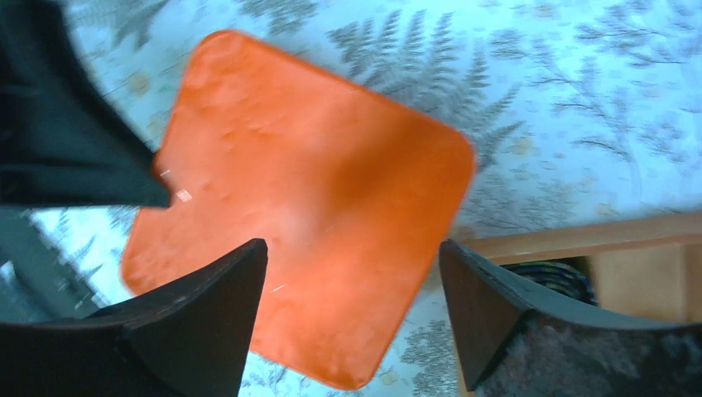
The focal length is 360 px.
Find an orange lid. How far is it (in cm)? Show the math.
Location: (303, 165)
Edges: (158, 153), (427, 273)
Span in pixels = sqrt((427 - 158)^2 + (273 - 153)^2) = 295 px
Physical span: about 18.4 cm
Distance from the camera = focal length * physical span / span in pixels = 360 * 18.4 / 295 = 22.5 cm
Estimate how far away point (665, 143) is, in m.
0.258
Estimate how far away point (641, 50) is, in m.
0.251
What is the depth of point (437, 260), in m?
0.285
